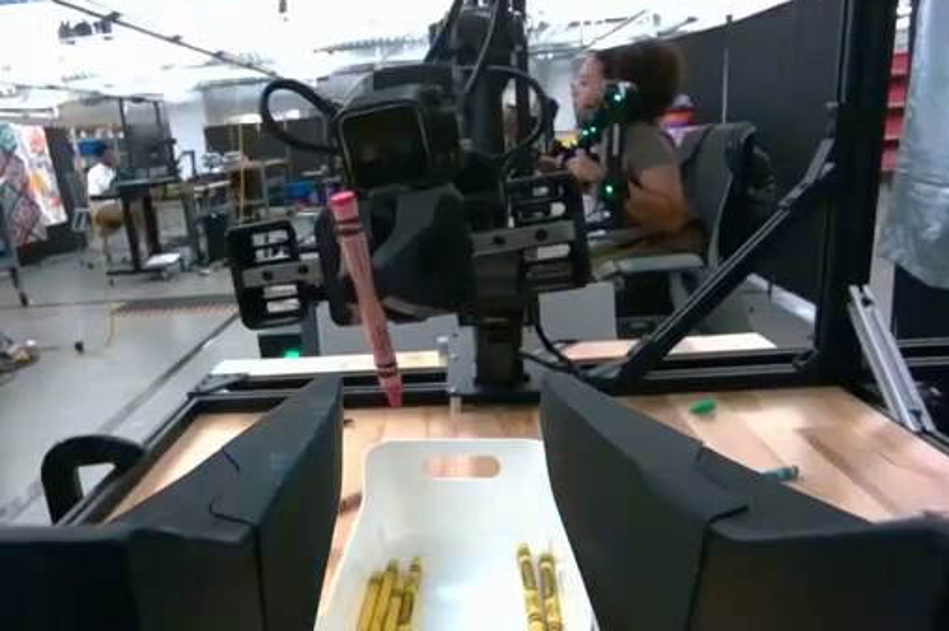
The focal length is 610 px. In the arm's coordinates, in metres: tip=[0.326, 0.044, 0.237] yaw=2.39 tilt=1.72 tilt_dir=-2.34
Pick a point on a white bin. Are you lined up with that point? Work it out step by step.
White bin: at (456, 521)
Where the gripper would land if lowered straight down: below the picture
Error right in the picture ≈ 0.017 m
Error up in the picture ≈ 0.308 m
Picture right, in the arm's axes = (cos(yaw), sin(yaw)) = (cos(2.39), sin(2.39)) = (-0.731, 0.683)
Picture up, in the arm's axes = (-sin(yaw), cos(yaw)) = (-0.683, -0.731)
Move = error right · picture right + error up · picture up = 0.017 · (-0.731, 0.683) + 0.308 · (-0.683, -0.731) = (-0.223, -0.214) m
Goal = tip + move = (0.326, 0.044) + (-0.223, -0.214) = (0.103, -0.170) m
Distance to move = √((-0.223)² + (-0.214)²) = 0.309 m
Lined up (within 0.02 m)? 0.309 ≥ 0.02, so no
